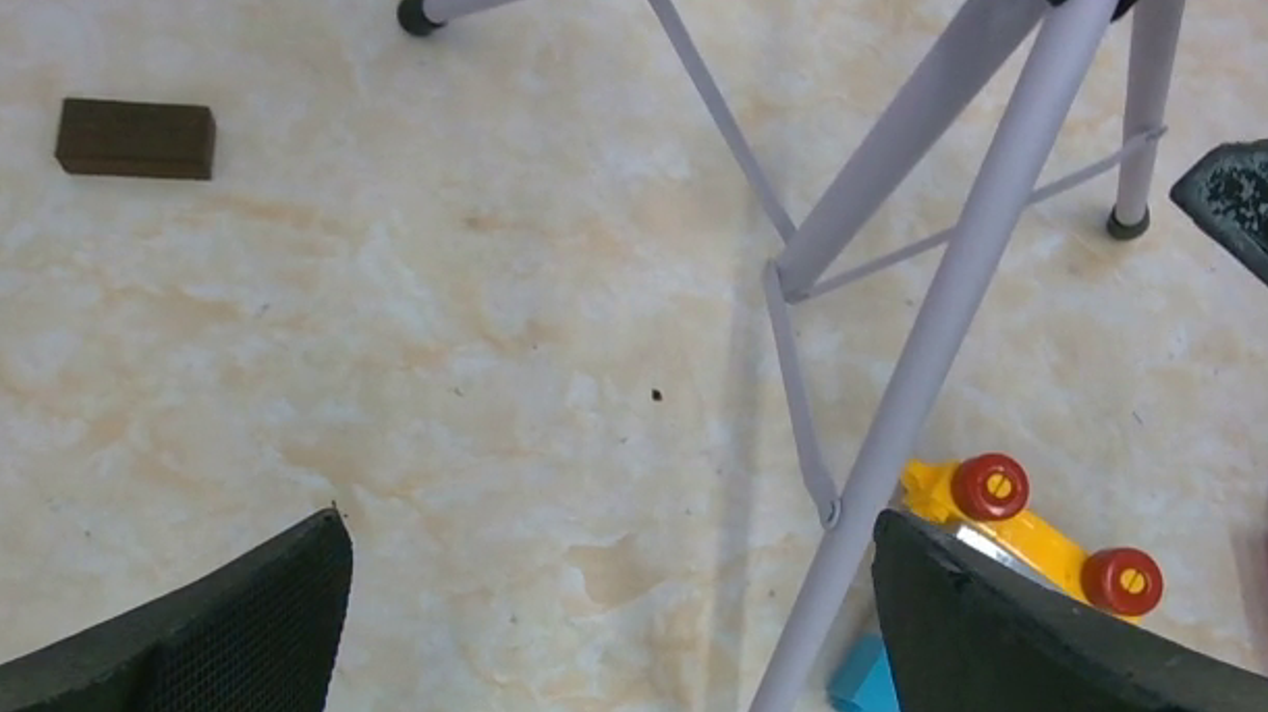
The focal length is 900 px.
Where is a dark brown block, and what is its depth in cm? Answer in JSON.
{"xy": [133, 138], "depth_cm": 38.1}
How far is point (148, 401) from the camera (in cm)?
36.1
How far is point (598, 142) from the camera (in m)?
0.439
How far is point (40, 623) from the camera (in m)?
0.329
